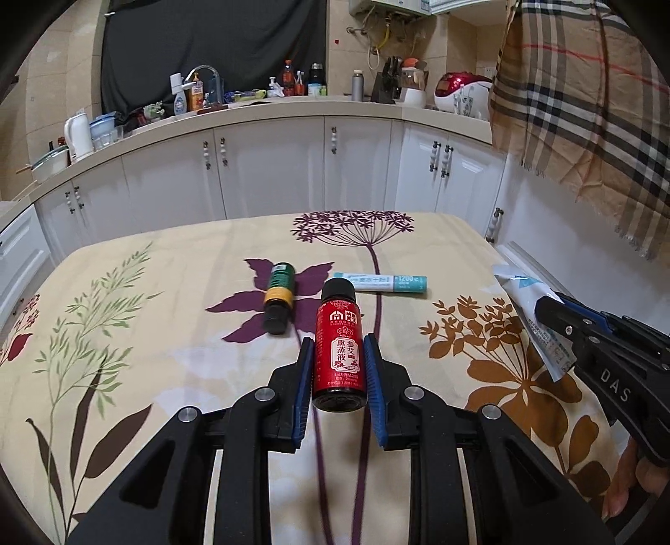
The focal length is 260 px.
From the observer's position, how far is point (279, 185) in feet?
3.267

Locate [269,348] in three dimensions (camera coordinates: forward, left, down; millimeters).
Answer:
(184, 52, 50)

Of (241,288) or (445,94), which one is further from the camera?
(445,94)

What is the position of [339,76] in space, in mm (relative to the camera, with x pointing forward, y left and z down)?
(1154, -7, -1199)

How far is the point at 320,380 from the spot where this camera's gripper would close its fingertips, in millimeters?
33

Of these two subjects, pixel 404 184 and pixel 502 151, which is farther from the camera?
pixel 404 184

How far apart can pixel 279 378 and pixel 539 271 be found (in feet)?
2.145

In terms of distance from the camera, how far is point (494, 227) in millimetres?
602

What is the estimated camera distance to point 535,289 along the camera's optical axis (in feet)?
0.460

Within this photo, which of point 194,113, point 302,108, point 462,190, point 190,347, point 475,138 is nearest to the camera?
point 190,347

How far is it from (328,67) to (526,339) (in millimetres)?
1614

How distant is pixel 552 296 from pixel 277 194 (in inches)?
41.21

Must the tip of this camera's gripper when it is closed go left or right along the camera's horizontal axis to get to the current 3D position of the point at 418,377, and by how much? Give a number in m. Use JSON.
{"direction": "right", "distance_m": 0.057}

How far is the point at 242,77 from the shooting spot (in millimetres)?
1052

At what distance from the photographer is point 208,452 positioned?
60 millimetres

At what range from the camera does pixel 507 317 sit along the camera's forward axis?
8.12 inches

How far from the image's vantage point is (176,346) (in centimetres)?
17.7

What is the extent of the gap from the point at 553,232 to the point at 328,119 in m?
0.866

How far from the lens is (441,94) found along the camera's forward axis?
834mm

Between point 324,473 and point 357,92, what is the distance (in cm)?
158.3

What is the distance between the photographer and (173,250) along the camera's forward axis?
289mm

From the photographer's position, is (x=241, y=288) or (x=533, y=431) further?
(x=241, y=288)

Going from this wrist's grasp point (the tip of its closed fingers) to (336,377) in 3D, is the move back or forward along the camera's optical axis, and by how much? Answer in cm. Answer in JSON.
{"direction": "back", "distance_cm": 3.4}

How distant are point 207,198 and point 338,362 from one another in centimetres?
105.7

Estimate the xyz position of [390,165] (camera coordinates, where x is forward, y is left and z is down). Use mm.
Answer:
(1054, -232, -519)

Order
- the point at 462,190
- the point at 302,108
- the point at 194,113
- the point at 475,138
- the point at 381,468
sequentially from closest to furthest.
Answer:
the point at 381,468, the point at 475,138, the point at 462,190, the point at 302,108, the point at 194,113

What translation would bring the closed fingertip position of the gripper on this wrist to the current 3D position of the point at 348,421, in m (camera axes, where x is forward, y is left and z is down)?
(0.012, -0.006, 0.052)
